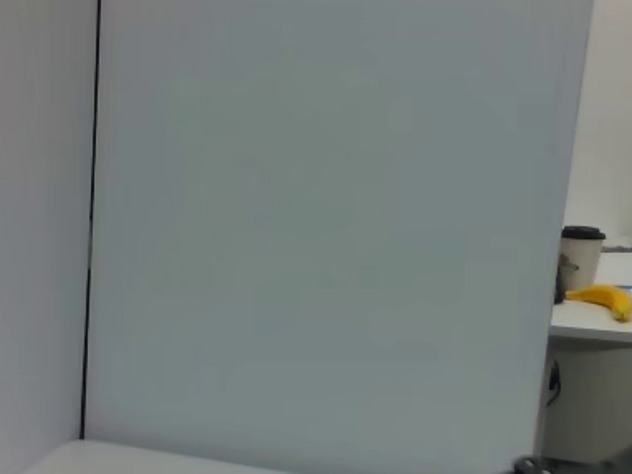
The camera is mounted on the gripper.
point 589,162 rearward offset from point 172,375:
1819 mm
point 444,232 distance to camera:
846 mm
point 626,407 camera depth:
2623 mm
